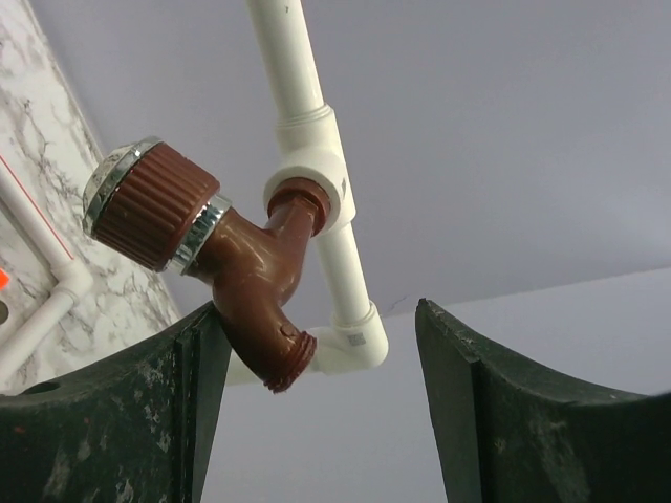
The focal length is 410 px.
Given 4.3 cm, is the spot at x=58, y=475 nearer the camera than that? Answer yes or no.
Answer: No
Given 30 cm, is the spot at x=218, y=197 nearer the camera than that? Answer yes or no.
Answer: Yes
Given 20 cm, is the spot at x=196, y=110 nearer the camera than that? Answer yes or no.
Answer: No
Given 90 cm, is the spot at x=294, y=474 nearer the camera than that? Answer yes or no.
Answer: Yes
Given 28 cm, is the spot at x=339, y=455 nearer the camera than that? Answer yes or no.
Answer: No
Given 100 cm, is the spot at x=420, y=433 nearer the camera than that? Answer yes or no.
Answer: Yes
